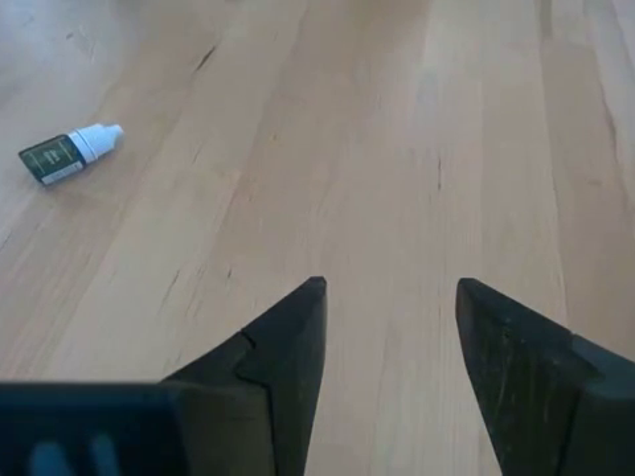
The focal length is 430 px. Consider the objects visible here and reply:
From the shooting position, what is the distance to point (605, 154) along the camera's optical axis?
273 mm

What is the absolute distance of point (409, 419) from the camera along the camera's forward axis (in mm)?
182

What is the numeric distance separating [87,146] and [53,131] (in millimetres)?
37

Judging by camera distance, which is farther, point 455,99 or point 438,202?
point 455,99

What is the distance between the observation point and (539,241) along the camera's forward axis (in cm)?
23.3

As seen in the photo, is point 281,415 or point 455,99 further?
point 455,99

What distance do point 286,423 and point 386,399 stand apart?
0.425 feet

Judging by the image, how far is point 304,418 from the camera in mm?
84

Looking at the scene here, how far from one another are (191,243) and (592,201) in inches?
9.31

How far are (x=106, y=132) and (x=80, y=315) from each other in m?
0.10

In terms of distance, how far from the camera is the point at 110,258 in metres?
0.21

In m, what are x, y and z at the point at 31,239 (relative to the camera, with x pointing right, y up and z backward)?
(-0.136, -0.001, -0.212)

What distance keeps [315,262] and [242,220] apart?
45mm

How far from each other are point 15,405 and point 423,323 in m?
0.19

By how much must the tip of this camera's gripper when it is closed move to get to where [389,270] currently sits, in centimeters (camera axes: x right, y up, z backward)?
(1.8, 0.2, -10.9)

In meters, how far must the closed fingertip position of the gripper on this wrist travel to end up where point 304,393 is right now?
0.04

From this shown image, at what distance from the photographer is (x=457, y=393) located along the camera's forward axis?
0.618ft

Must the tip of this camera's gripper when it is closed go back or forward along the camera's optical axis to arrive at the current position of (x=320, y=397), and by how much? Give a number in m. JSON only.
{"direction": "forward", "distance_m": 0.076}

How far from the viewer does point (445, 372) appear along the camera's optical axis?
193mm

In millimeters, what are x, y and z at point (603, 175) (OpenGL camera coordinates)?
(187, 41, -263)

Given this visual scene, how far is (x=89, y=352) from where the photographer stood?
0.616 feet

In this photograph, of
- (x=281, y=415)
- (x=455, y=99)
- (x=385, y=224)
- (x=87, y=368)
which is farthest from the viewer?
(x=455, y=99)

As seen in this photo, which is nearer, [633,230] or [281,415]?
[281,415]

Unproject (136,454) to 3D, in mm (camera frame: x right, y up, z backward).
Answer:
(-15, -18, -35)

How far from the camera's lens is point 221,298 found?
0.20m

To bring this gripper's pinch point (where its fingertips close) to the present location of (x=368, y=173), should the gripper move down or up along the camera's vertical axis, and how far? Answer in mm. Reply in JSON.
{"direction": "up", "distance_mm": 56}

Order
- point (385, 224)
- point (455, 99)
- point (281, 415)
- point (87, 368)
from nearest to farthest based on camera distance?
point (281, 415)
point (87, 368)
point (385, 224)
point (455, 99)
